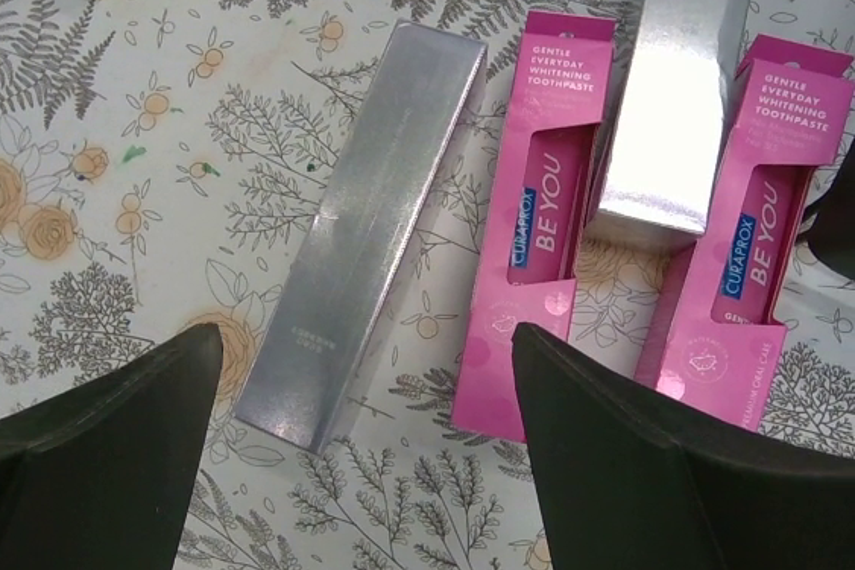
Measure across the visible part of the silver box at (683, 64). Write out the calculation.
True span ≈ 3.5 cm
Opposite edges: (634, 53), (733, 75)
Span in pixels = sqrt((733 - 634)^2 + (75 - 53)^2) = 101 px
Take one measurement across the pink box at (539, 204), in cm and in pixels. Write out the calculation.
True span ≈ 17.2 cm
Opposite edges: (499, 436), (573, 15)
Span in pixels = sqrt((573 - 499)^2 + (436 - 15)^2) = 427 px
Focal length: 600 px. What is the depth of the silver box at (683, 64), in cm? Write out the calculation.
Depth = focal length * true span / span in pixels = 600 * 3.5 / 101 = 20.8 cm
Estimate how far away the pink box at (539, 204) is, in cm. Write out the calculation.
Depth = focal length * true span / span in pixels = 600 * 17.2 / 427 = 24.2 cm
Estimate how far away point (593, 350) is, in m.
0.245
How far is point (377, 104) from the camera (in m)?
0.231
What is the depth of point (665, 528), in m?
0.072
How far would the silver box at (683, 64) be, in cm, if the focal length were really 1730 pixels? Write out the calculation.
Depth = focal length * true span / span in pixels = 1730 * 3.5 / 101 = 60.0 cm
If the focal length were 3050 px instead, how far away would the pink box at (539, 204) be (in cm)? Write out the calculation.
Depth = focal length * true span / span in pixels = 3050 * 17.2 / 427 = 122.9 cm
